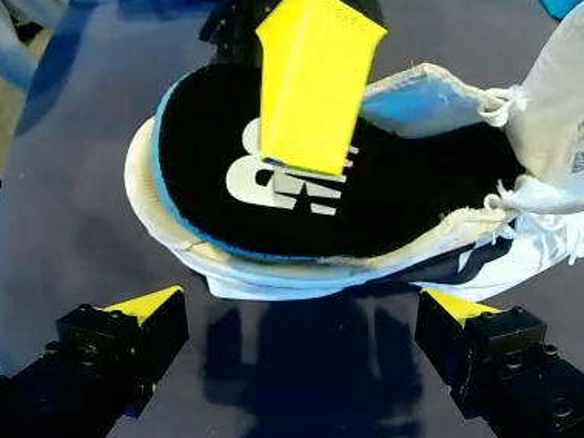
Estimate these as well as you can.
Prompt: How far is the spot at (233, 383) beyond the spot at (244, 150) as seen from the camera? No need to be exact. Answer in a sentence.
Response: The front-to-back separation from the spot at (244, 150) back to the spot at (233, 383) is 3in.

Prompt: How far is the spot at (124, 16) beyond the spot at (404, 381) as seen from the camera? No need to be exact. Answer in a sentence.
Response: The front-to-back separation from the spot at (404, 381) back to the spot at (124, 16) is 4in.

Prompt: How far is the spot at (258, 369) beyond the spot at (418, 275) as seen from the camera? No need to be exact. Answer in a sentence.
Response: The front-to-back separation from the spot at (418, 275) back to the spot at (258, 369) is 2in.

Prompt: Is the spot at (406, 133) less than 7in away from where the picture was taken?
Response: yep

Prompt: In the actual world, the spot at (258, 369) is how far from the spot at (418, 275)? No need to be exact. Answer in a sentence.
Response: The spot at (258, 369) and the spot at (418, 275) sit about 5in from each other.

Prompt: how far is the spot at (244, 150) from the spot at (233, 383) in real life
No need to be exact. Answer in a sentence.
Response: A string stretched from the spot at (233, 383) to the spot at (244, 150) would measure 6in.

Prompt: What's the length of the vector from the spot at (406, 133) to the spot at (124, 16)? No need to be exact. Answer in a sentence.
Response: Measured in 3D, the distance from the spot at (406, 133) to the spot at (124, 16) is 13in.

